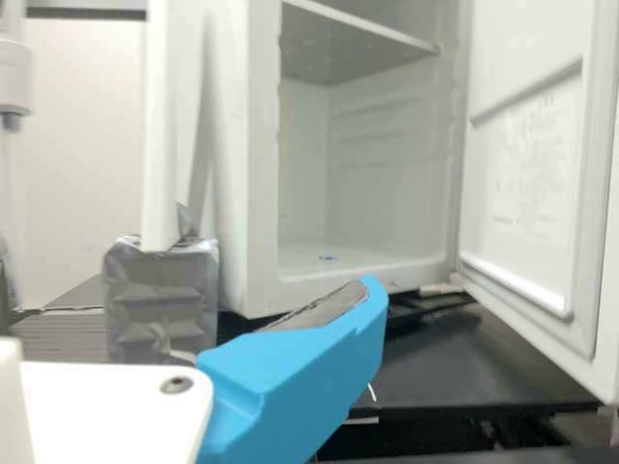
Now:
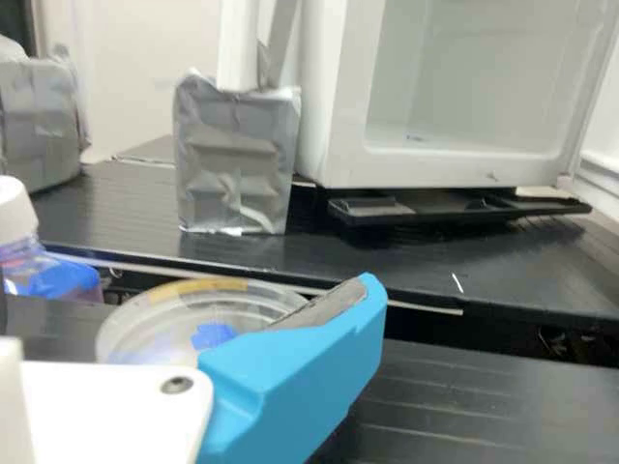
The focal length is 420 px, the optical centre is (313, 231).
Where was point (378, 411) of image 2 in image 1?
out of view
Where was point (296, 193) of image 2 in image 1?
[224, 318]
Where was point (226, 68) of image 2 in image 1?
[150, 233]
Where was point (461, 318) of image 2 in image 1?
[379, 426]
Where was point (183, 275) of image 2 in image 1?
hidden
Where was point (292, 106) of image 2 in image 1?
[211, 256]
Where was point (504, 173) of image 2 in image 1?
[403, 279]
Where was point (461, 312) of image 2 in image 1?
[377, 420]
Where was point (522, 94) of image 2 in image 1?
[408, 210]
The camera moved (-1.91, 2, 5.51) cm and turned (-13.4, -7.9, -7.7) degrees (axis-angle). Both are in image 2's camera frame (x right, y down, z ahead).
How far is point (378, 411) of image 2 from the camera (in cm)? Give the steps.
In image 1: out of view, so can't triangulate
Estimated depth ~ 17.1 cm
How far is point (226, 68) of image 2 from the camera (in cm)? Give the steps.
In image 1: (150, 233)
Lens distortion: small
Without the rotation = (150, 233) rotated by (13.4, 7.9, 7.7) degrees = (217, 117)
Disparity in y = 117 - 68 = 49 px
Pixels from centre = 117 - 231 = -114 px
Depth = (focal length * move down - pixels from centre * move ahead) / disparity = (420 * 2 - (-114) * 5.51) / 49 = (840 - (-628.14)) / 49 = 1468.14 / 49 = 30.0 cm
